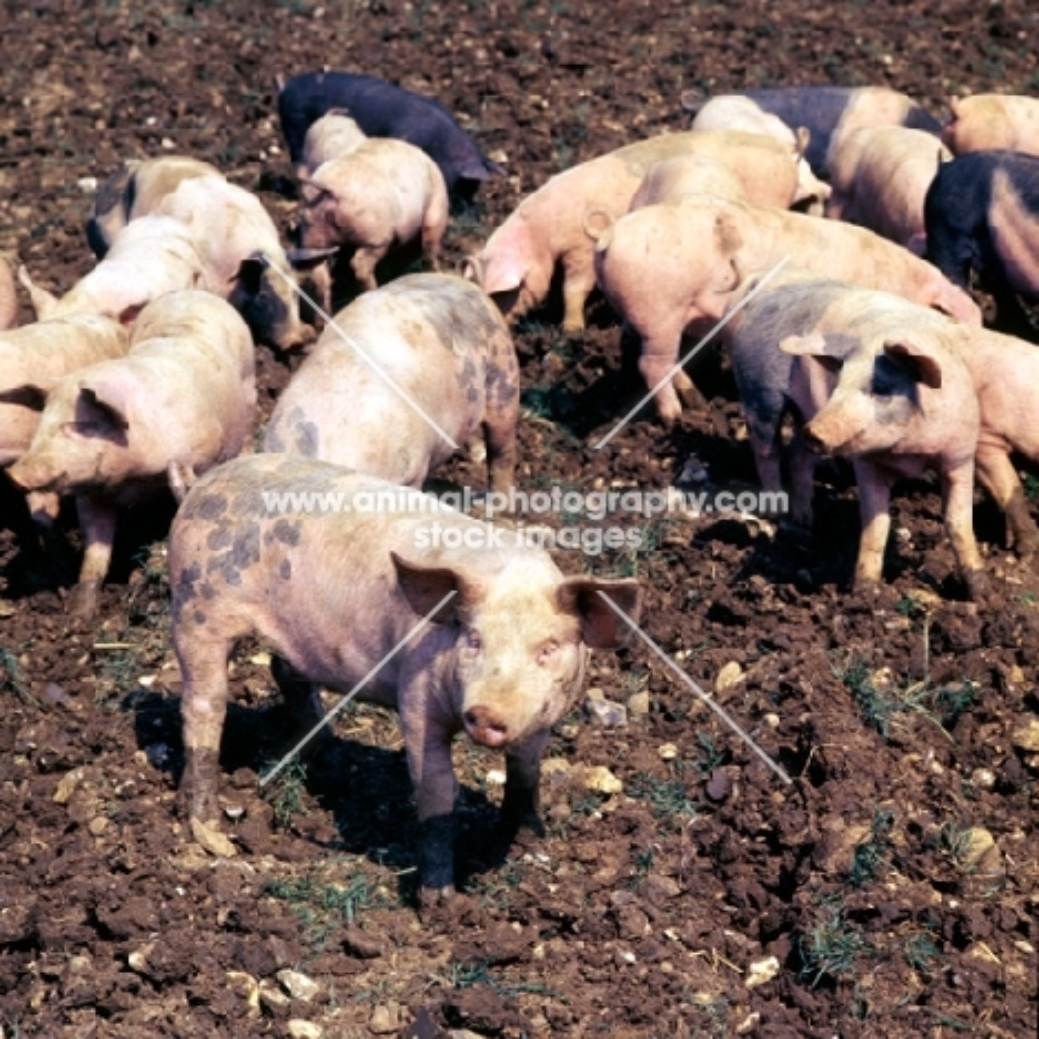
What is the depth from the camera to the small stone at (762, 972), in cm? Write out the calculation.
Edge pixels: (744, 979), (780, 966)
True size across the view ≈ 10.3 cm
Apparent size = sqrt((780 - 744)^2 + (979 - 966)^2) = 38 px
Focal length ≈ 1810 px
Depth = focal length * true size / apparent size = 1810 * 10.3 / 38 = 490.6 cm
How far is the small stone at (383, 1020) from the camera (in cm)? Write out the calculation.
Edge pixels: (368, 1023), (402, 1022)
True size across the view ≈ 8.8 cm
Apparent size = sqrt((402 - 368)^2 + (1023 - 1022)^2) = 34 px
Depth = focal length * true size / apparent size = 1810 * 8.8 / 34 = 468.5 cm
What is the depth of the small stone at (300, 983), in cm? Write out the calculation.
Edge pixels: (276, 972), (316, 996)
True size across the view ≈ 12.3 cm
Apparent size = sqrt((316 - 276)^2 + (996 - 972)^2) = 47 px
Depth = focal length * true size / apparent size = 1810 * 12.3 / 47 = 473.7 cm
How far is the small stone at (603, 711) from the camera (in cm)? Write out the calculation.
Edge pixels: (586, 711), (627, 711)
True size across the view ≈ 14.0 cm
Apparent size = 627 - 586 = 41 px
Depth = focal length * true size / apparent size = 1810 * 14.0 / 41 = 618.0 cm
